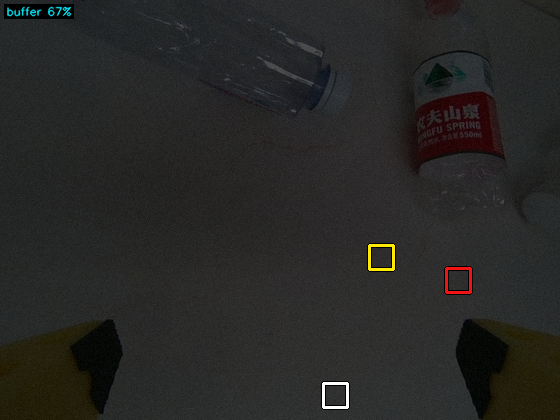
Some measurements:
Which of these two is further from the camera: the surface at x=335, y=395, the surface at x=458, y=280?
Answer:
surface at x=458, y=280
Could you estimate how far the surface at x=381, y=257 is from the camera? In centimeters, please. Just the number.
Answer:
25.8
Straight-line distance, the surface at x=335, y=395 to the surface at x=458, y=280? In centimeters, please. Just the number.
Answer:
14.0
